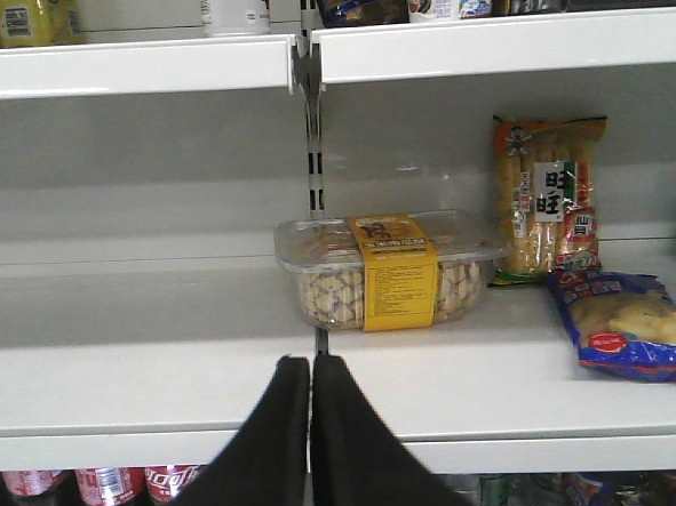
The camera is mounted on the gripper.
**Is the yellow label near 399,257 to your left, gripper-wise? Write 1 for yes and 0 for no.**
0

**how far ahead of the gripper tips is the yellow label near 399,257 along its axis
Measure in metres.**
The yellow label near 399,257: 0.41 metres.

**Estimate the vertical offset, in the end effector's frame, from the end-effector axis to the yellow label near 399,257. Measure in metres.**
It's 0.13 metres down.

